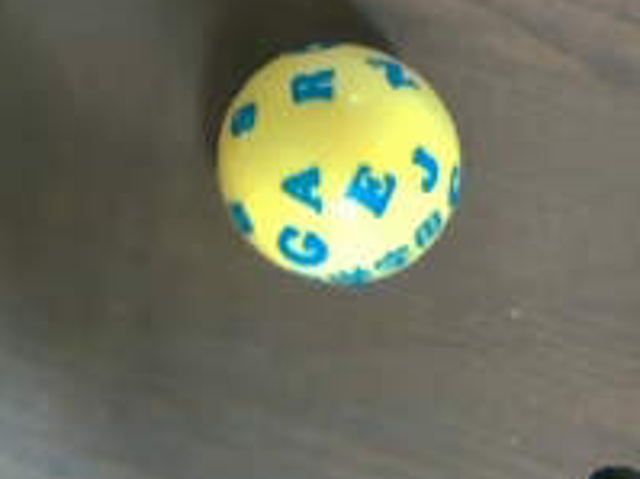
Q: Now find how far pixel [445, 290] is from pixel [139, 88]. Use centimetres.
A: 11.2 cm
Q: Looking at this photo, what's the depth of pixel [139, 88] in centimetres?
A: 32.3 cm
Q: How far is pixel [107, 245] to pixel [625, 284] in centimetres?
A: 16.1 cm
